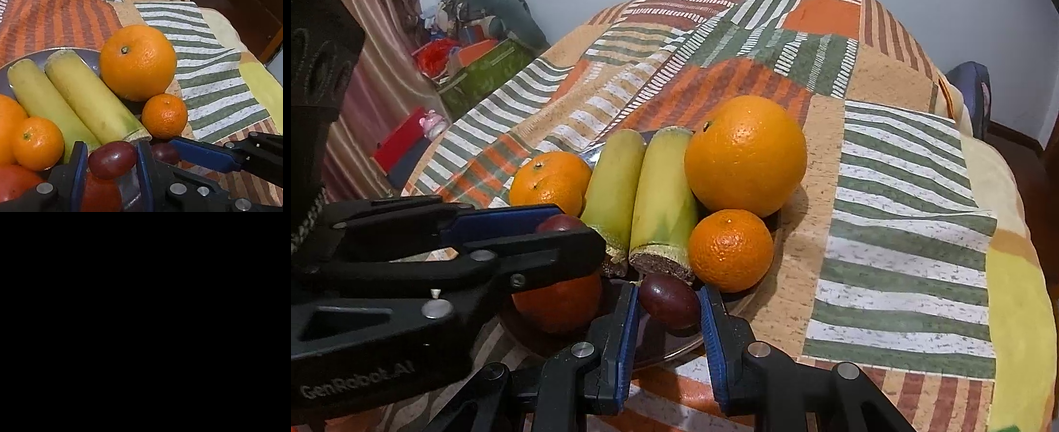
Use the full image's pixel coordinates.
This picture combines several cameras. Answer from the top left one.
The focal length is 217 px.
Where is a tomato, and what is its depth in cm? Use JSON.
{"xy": [6, 183], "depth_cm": 10.4}
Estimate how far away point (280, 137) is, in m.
0.13
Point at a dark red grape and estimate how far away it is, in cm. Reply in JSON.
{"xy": [112, 159], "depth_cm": 10.7}
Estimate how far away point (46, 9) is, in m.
0.27
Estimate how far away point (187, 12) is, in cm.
33.2
